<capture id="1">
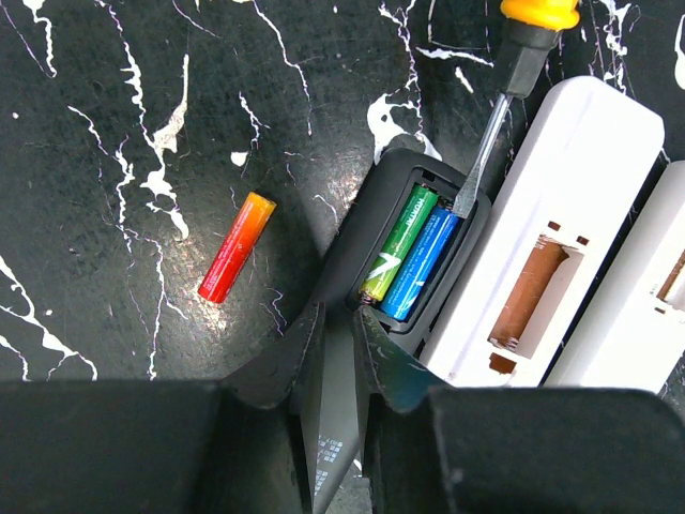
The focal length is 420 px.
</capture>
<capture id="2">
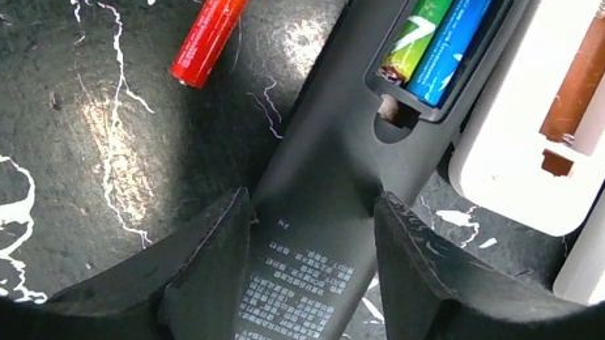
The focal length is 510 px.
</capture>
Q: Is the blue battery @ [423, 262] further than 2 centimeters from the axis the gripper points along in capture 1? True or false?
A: true
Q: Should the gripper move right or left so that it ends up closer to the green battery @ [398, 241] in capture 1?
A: right
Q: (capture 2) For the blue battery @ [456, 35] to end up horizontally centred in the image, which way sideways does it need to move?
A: left
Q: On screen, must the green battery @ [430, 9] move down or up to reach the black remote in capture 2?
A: down
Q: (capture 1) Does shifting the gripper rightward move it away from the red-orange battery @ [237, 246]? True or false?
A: true
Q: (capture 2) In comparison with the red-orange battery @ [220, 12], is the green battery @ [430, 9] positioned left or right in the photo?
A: right
